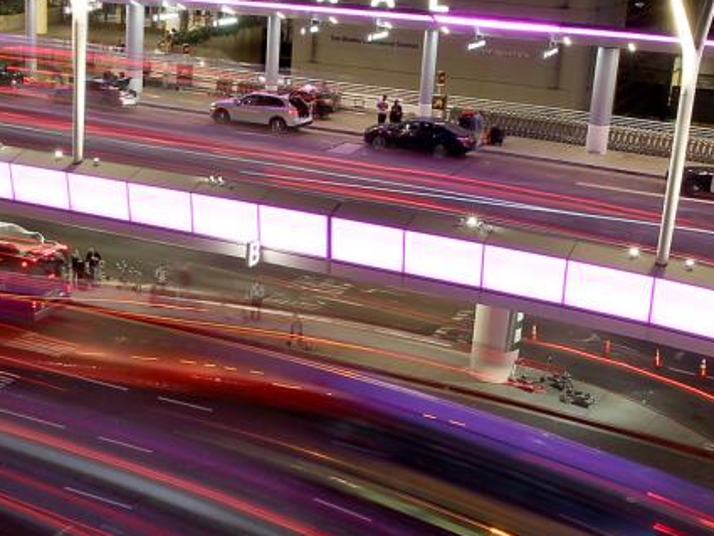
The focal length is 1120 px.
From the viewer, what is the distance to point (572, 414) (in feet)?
99.4

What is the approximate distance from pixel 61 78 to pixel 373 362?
107ft

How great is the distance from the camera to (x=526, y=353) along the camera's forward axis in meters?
34.3

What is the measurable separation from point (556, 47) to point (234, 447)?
39.0 metres

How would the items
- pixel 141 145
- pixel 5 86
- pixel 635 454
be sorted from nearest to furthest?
1. pixel 635 454
2. pixel 141 145
3. pixel 5 86

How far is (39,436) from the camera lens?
1049 inches

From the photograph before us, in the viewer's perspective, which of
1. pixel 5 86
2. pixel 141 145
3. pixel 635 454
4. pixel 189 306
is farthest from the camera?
pixel 5 86

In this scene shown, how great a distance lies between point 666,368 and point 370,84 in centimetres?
3191

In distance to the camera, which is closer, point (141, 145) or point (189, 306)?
point (189, 306)

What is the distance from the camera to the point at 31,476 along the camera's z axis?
24.8 m

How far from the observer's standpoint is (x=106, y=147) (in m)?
42.4

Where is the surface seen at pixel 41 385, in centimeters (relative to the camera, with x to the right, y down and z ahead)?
(-857, 319, 2958)

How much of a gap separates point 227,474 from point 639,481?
967cm

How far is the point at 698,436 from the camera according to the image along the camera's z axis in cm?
2959

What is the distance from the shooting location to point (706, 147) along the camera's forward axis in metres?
47.7

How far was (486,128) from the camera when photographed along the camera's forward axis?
1892 inches

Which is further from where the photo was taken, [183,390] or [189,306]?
[189,306]

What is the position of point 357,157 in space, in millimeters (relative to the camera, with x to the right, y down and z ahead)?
(-86, -4361, 44165)

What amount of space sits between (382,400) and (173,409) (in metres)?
5.61

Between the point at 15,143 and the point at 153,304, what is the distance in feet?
35.2

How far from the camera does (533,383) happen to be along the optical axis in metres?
31.8

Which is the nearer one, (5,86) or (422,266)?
(422,266)

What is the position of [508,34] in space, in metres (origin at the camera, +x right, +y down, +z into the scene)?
(7.79, -12.27, 59.75)
